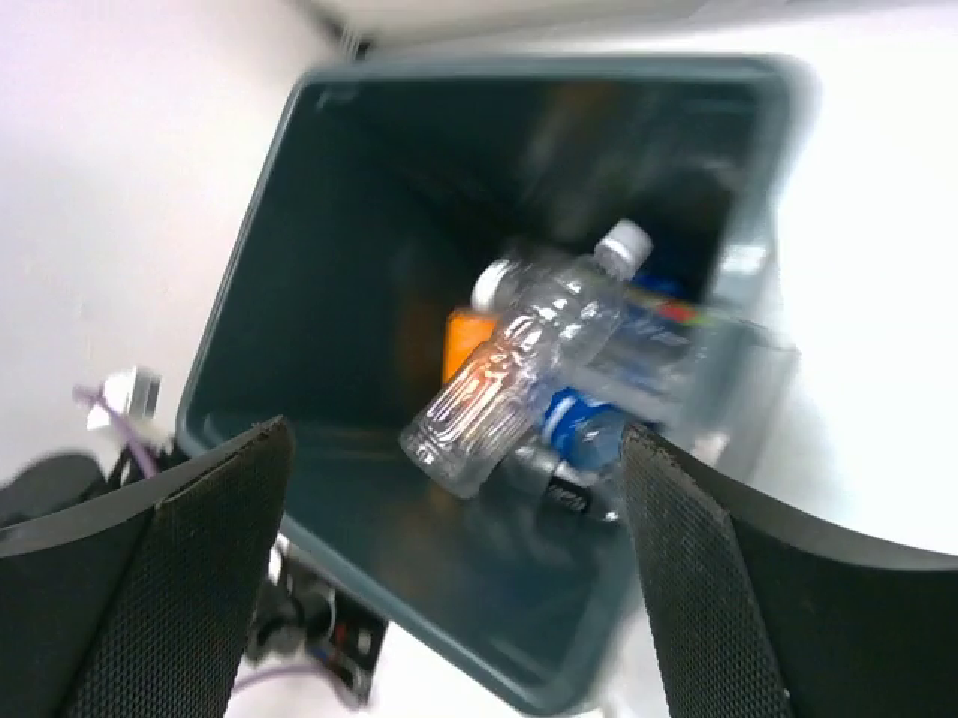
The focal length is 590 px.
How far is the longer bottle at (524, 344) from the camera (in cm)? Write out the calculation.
Physical size ≈ 6.7 cm
Edge pixels: (498, 321), (560, 375)
Size in pixels = √((560 − 498)² + (375 − 321)²) = 82 px
Distance from the camera = focal length × physical size / size in pixels = 590 × 6.7 / 82 = 48.2 cm
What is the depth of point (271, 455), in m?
0.136
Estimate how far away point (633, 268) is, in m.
0.387
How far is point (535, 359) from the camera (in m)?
0.444
